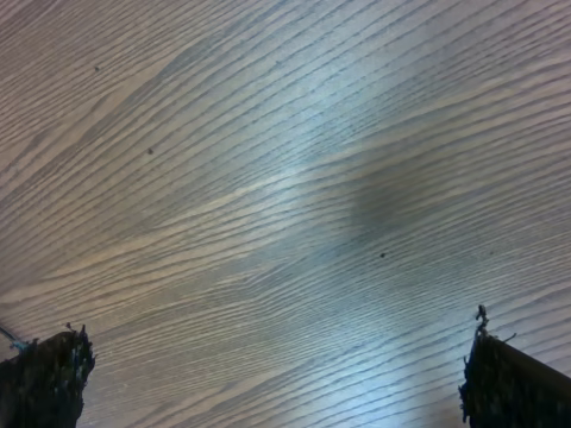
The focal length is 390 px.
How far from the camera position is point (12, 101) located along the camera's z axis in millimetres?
342

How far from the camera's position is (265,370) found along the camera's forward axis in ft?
1.16

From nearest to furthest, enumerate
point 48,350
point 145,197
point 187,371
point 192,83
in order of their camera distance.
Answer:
point 48,350, point 192,83, point 145,197, point 187,371

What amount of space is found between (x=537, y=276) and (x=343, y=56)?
0.22 meters

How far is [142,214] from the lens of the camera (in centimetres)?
34.3

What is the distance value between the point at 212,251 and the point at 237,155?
0.287 ft

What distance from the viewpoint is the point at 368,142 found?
297 millimetres

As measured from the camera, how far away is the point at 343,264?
32.0 centimetres

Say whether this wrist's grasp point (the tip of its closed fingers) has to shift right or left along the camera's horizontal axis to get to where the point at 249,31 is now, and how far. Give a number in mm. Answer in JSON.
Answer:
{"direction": "left", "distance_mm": 27}

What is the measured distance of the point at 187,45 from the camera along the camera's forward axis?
1.000 ft

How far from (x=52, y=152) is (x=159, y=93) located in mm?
119

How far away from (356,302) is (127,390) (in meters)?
0.25

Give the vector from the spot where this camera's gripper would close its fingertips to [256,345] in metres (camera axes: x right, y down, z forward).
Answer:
(-0.025, 0.085, 0.255)

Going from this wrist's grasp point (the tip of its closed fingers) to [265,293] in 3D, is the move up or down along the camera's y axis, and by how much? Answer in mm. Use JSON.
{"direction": "down", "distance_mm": 35}

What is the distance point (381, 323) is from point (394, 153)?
14.1cm

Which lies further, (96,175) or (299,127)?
(96,175)

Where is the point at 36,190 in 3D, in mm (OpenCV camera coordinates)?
(-233, -22, 357)

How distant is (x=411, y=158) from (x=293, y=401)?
9.46 inches

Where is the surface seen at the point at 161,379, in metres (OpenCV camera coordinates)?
(-0.122, 0.163, 0.377)

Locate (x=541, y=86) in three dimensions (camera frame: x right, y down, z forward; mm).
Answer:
(179, -90, 269)

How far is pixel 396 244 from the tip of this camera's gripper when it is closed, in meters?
0.23

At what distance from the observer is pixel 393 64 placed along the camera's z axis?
282mm

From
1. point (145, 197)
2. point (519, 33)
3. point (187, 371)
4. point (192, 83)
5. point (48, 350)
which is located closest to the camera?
point (48, 350)

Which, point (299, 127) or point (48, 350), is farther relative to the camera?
point (299, 127)

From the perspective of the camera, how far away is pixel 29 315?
1.273 ft

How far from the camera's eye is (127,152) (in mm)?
333

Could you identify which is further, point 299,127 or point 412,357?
point 412,357
